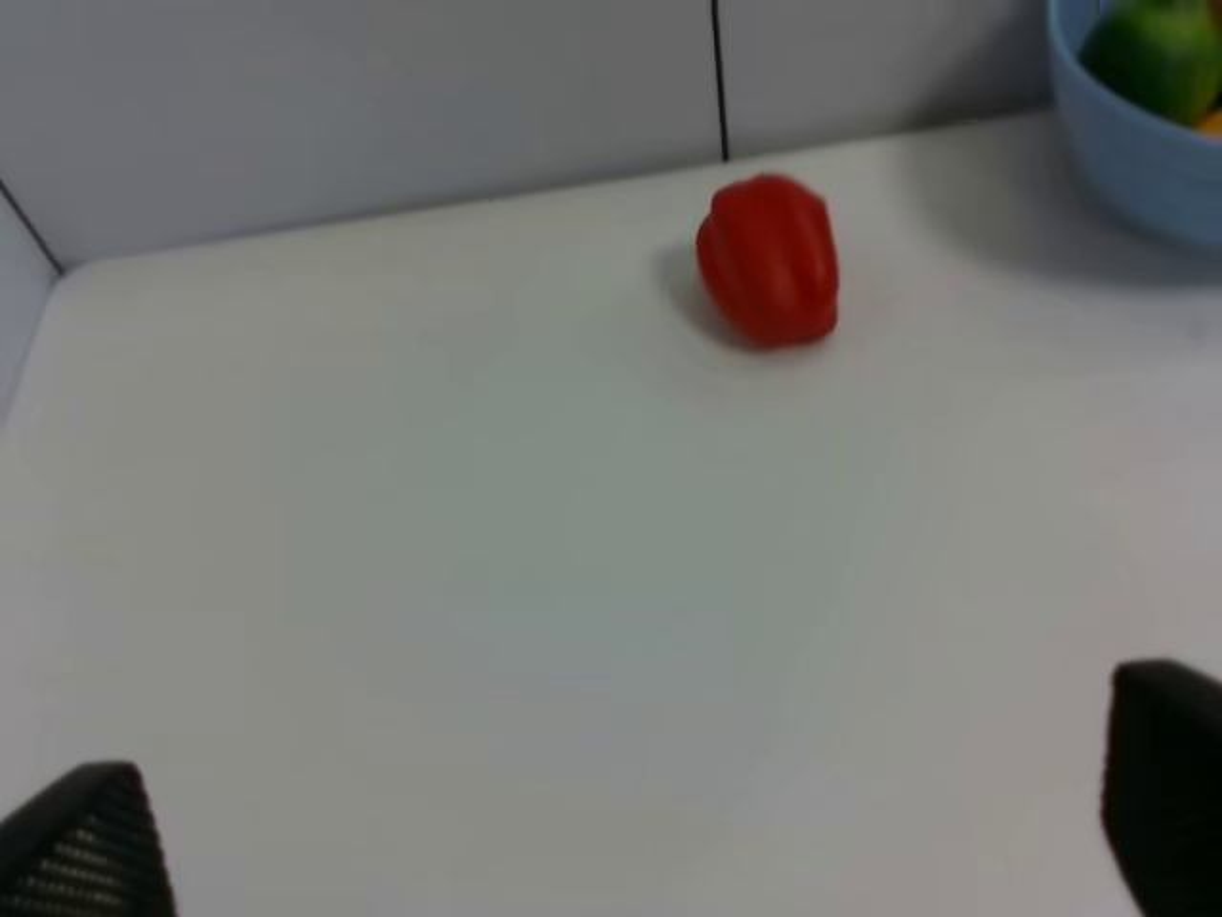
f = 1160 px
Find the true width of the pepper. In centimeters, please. roughly 6.4 centimeters
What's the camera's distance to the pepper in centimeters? It's about 53.6 centimeters away.
